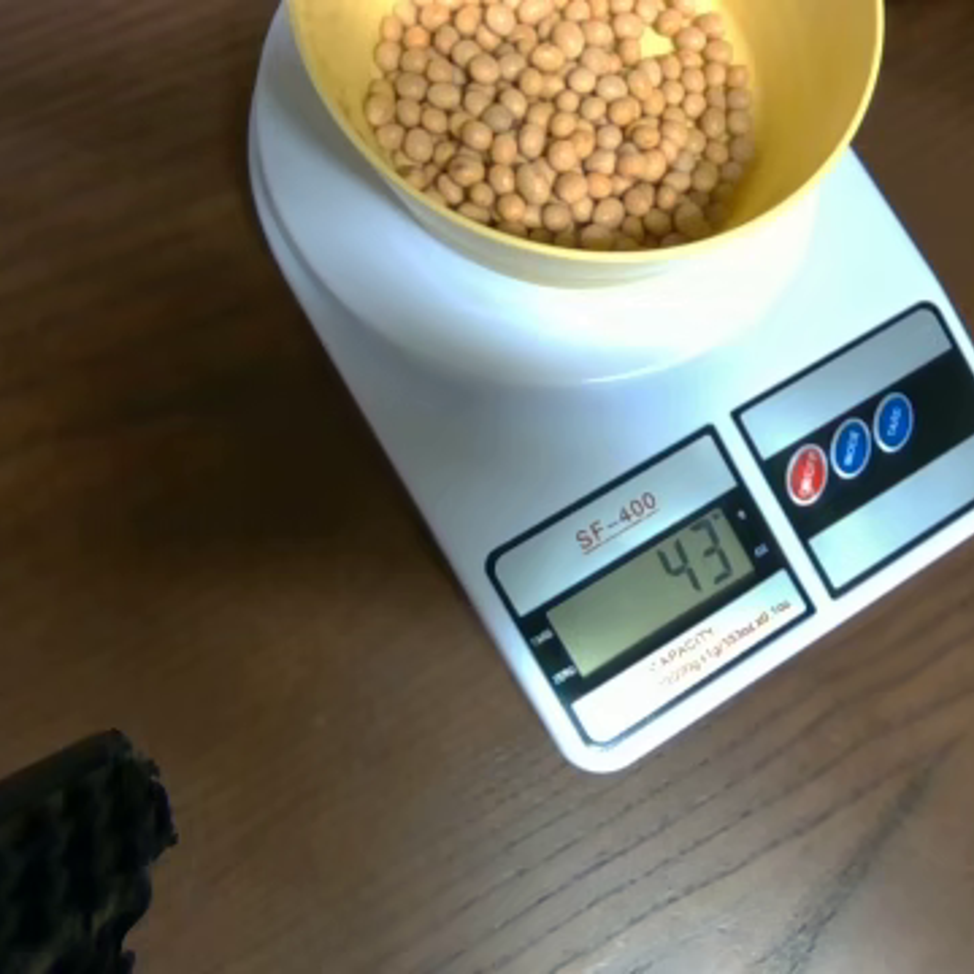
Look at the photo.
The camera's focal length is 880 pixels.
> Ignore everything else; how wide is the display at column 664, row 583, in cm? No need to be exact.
About 2 centimeters.
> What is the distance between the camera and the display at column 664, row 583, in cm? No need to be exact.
About 22 centimeters.
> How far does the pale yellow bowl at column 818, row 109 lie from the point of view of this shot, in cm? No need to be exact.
About 19 centimeters.
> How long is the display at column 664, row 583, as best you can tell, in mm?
About 51 millimeters.
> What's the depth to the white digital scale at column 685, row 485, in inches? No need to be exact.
About 9 inches.
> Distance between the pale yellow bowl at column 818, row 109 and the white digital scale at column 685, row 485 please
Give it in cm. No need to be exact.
About 9 centimeters.
